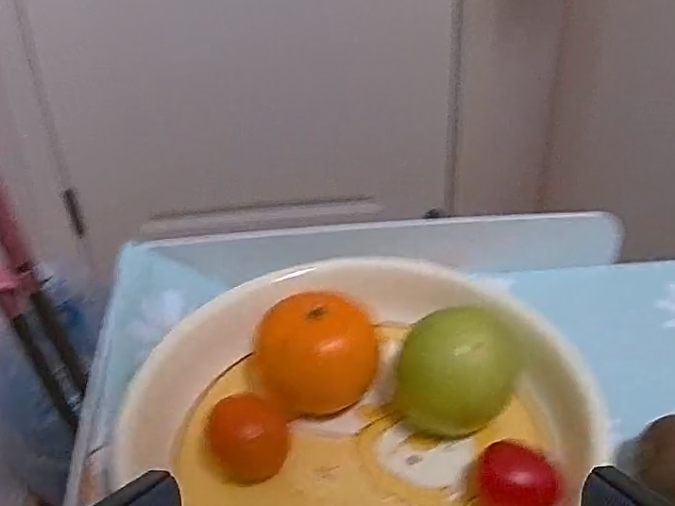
Q1. which is wider irl, the green apple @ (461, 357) or the red fruit @ (518, 484)?
A1. green apple

Q2. Toward the green apple @ (461, 357), how far does the red fruit @ (518, 484) need to go in each camera direction: left/right, up/down, forward/back? [inches] Round it.
A2. 1 left, 2 up, 1 forward

